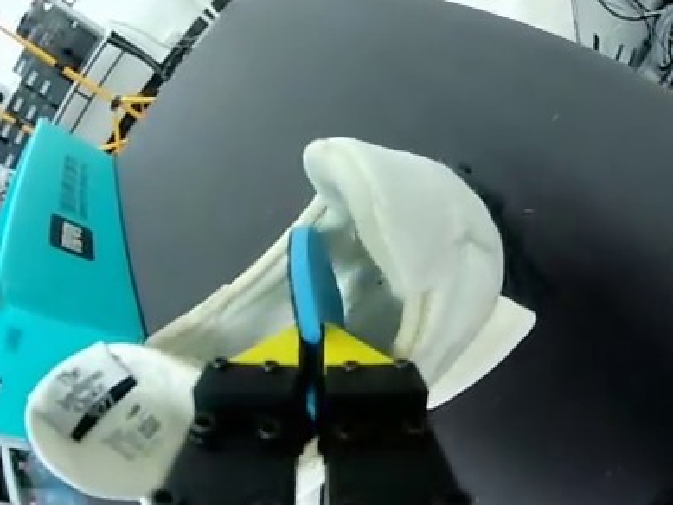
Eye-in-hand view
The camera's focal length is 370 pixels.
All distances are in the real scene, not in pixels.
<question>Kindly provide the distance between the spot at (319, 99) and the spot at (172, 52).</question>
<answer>303.3 cm</answer>
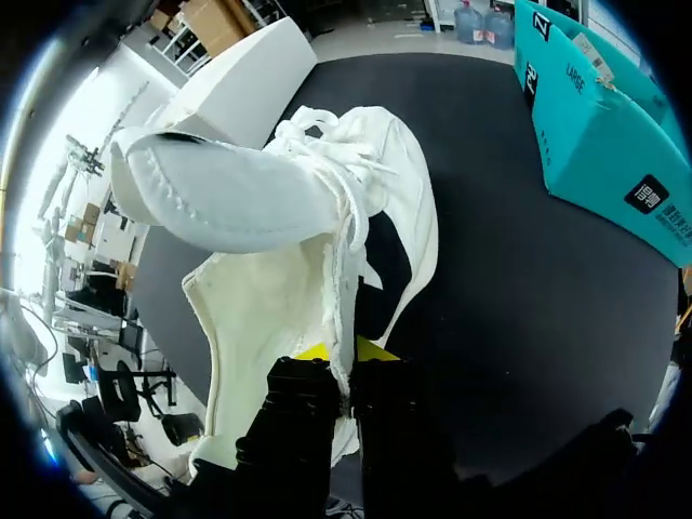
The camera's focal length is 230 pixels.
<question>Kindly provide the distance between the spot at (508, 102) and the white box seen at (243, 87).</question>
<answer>39.2 cm</answer>
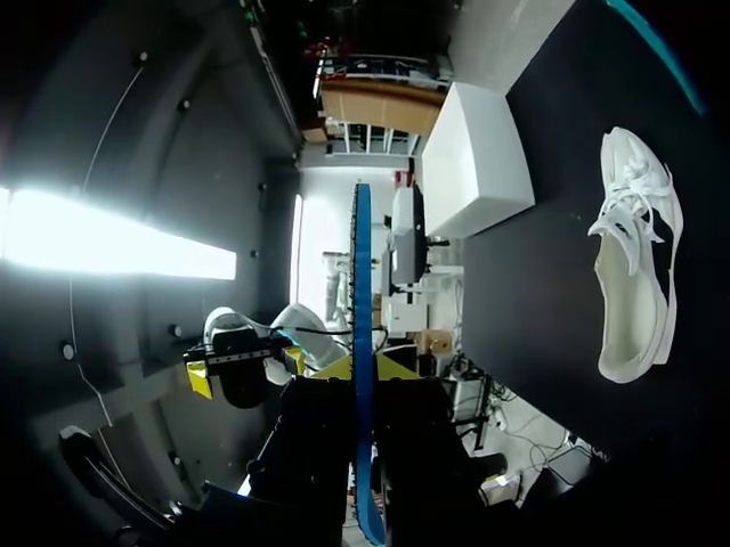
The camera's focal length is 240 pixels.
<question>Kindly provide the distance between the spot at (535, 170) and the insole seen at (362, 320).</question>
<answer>49.5 cm</answer>
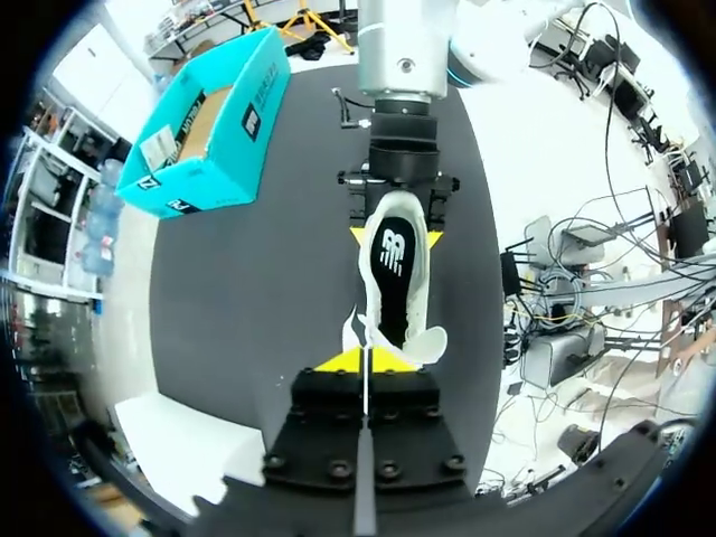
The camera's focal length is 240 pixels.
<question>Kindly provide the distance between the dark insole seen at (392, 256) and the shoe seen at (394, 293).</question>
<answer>4.8 cm</answer>
